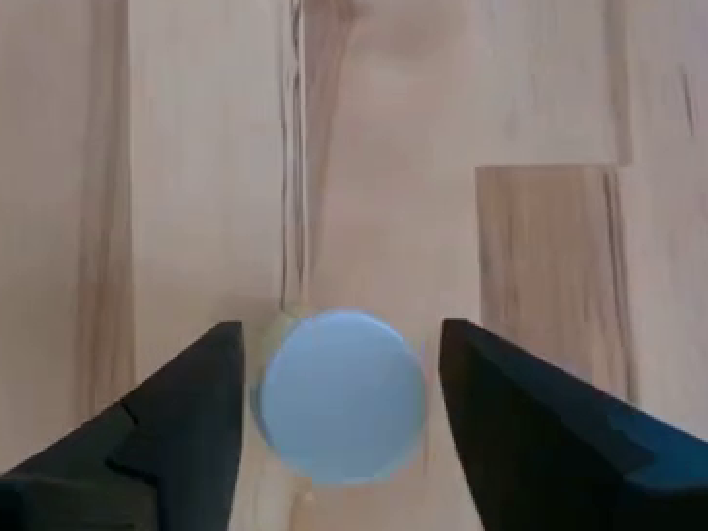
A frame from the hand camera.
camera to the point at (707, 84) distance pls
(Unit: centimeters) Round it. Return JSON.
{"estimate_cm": 18}
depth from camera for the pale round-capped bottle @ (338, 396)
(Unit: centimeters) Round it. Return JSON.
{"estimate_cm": 10}
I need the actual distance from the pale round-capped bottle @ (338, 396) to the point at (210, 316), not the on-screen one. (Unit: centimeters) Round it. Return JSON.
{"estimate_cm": 7}
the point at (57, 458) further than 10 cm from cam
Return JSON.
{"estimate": false}
